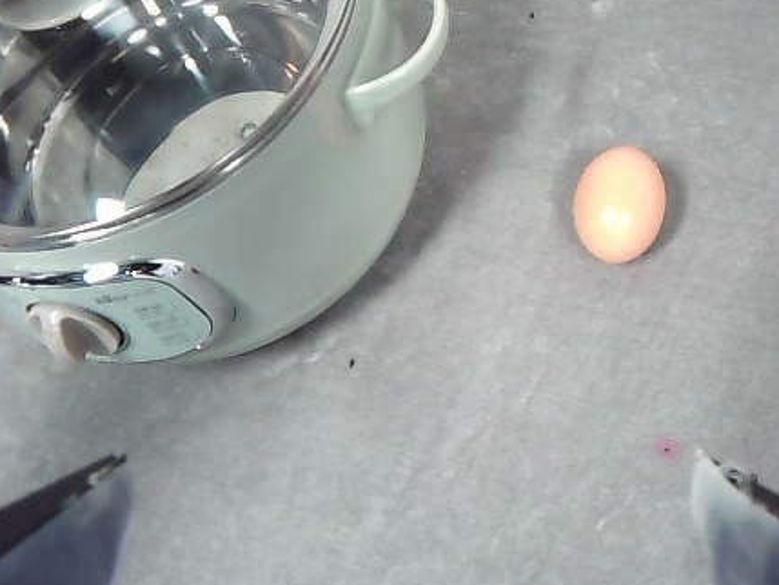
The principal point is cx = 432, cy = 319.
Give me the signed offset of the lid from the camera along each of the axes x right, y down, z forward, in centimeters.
(-20.9, -10.9, 44.5)
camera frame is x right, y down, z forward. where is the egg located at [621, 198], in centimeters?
(8.8, -5.6, 37.9)
